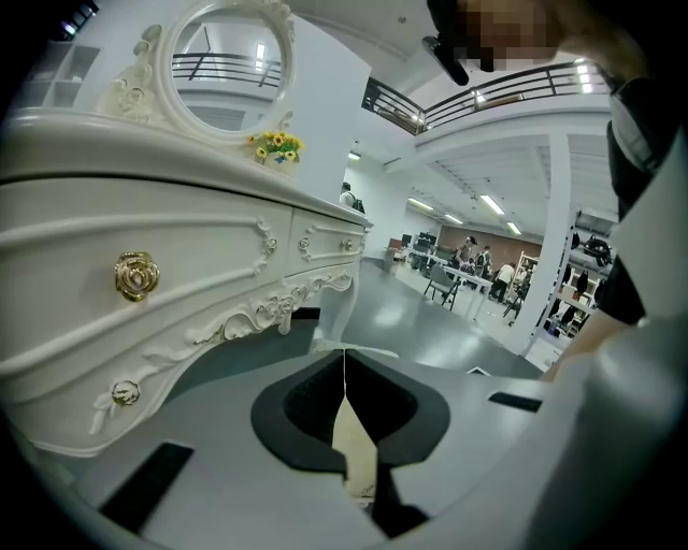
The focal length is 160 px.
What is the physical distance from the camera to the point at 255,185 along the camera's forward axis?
0.144 meters

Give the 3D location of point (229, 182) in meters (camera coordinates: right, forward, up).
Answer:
(-0.101, 0.117, 0.083)

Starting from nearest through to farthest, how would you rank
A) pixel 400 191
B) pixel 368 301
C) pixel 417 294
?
pixel 368 301
pixel 417 294
pixel 400 191

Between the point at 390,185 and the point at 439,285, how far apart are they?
248.8 cm

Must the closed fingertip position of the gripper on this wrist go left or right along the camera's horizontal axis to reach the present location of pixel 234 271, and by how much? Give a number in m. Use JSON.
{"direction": "left", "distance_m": 0.128}

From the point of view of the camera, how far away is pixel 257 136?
42.0 centimetres

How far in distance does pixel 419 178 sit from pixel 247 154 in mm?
3899

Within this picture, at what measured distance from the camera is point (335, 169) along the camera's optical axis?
90.7cm

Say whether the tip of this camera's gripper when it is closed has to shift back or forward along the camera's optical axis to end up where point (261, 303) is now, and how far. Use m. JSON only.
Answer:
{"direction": "forward", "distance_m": 0.110}

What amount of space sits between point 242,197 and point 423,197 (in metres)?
4.867

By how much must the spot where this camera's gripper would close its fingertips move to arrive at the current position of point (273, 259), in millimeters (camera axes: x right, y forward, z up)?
(-105, 111, 74)

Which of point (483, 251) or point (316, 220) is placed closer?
point (316, 220)

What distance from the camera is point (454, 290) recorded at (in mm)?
2204

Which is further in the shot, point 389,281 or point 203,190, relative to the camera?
point 389,281

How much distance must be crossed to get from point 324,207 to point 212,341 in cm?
26.0

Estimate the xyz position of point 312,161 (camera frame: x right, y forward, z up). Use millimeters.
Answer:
(-156, 752, 594)

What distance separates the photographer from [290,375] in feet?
0.242

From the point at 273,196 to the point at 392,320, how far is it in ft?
4.838

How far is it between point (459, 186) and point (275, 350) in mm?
4212

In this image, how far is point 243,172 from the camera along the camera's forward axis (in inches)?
4.77

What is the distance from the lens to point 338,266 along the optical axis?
1.442 ft

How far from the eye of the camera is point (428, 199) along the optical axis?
3978 millimetres

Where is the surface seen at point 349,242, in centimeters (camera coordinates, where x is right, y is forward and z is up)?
(2.1, 43.1, 8.6)

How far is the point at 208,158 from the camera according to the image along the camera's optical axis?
0.278 feet

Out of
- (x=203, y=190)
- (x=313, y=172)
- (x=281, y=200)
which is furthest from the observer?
(x=313, y=172)

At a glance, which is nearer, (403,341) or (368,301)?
(403,341)

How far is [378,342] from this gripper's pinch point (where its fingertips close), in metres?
1.119
